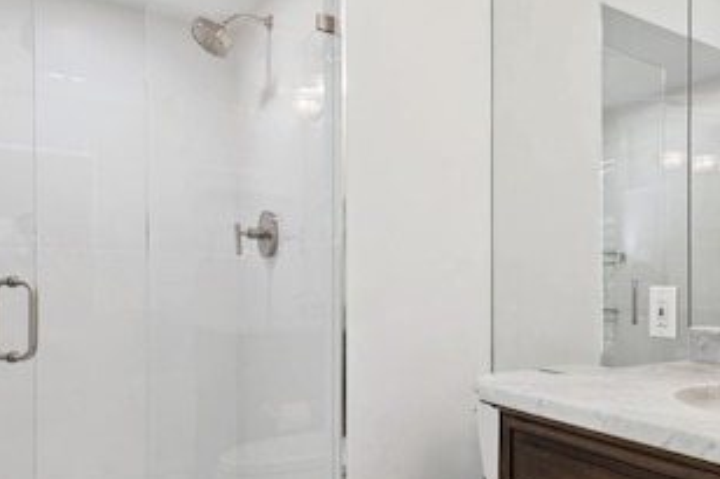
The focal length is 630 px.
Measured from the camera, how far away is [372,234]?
6.12 ft

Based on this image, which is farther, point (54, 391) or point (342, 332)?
point (54, 391)

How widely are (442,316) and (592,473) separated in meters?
1.11

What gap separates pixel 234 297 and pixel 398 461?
87 centimetres

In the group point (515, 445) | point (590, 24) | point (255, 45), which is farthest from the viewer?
point (255, 45)

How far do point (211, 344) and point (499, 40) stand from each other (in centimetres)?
146

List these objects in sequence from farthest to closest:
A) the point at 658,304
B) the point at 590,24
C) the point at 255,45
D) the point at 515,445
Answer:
the point at 255,45 > the point at 590,24 > the point at 658,304 > the point at 515,445

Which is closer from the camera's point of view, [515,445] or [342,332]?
[515,445]

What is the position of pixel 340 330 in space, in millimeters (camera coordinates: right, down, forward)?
(-41, 266, 1826)

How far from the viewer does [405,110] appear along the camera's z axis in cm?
195

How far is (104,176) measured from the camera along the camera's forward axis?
2718mm

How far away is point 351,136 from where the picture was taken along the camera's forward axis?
6.15 ft

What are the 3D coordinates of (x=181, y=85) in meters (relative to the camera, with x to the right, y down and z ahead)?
(-0.55, -0.49, 2.30)

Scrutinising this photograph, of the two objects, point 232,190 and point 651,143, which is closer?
point 651,143

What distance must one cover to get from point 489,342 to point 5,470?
1552 mm

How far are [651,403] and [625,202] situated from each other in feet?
3.39

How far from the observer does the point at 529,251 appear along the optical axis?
197 cm

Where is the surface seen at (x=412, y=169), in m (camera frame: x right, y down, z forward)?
(0.18, -0.21, 1.94)

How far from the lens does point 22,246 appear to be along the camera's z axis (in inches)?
95.4

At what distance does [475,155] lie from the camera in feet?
6.69

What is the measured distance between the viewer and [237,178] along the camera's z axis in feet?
7.55

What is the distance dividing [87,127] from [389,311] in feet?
4.96

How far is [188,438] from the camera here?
2388mm
